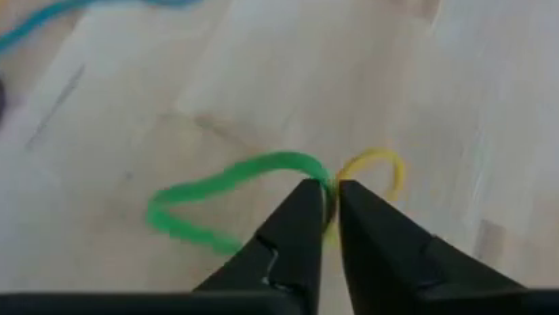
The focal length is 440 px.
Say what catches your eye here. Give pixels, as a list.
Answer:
- thinner yellow rubber band (371, 169)
- green rubber band (221, 201)

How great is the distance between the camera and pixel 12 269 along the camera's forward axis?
14.2cm

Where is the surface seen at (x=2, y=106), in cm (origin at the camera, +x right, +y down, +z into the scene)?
(-9.5, -1.8, 15.4)

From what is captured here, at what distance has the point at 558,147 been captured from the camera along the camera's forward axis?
0.645ft

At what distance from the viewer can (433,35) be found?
0.199 meters

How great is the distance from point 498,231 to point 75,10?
0.619 feet

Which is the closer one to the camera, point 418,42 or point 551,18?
point 418,42

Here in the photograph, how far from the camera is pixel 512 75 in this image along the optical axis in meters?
0.202

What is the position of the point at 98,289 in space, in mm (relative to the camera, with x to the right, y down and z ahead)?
(-57, 42, 145)

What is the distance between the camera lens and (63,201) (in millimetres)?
150

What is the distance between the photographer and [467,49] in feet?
0.659

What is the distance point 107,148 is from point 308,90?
0.258 ft

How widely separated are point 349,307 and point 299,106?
0.253ft

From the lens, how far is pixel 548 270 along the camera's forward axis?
7.03 inches

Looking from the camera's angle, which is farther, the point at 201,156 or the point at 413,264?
the point at 201,156

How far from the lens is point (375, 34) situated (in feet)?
0.633

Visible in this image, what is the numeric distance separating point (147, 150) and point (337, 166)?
71mm

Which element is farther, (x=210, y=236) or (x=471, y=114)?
(x=471, y=114)
